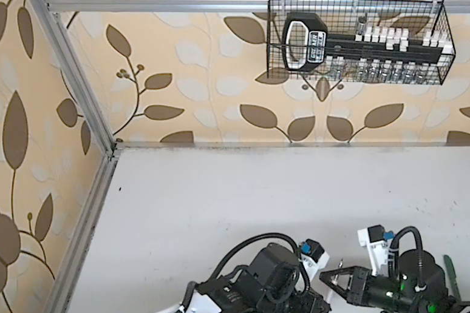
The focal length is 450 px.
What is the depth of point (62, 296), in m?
0.98
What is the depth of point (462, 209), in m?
1.09
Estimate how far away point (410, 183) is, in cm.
120.7
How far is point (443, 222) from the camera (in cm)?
107.0
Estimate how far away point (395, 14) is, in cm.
94.1
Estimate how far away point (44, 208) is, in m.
0.97
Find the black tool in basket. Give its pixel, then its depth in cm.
(307, 46), 85.4 cm
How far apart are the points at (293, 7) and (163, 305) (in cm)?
65.9
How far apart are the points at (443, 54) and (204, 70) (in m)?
0.55
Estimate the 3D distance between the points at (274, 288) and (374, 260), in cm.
21.2
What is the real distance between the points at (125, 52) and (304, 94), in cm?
43.8
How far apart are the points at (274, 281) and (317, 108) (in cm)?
61.8
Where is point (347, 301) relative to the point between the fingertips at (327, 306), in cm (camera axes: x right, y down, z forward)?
2.9, -2.4, -6.0
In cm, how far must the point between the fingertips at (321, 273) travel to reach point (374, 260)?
11.1
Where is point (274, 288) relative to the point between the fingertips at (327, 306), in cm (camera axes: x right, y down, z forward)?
-9.1, -6.7, -15.8
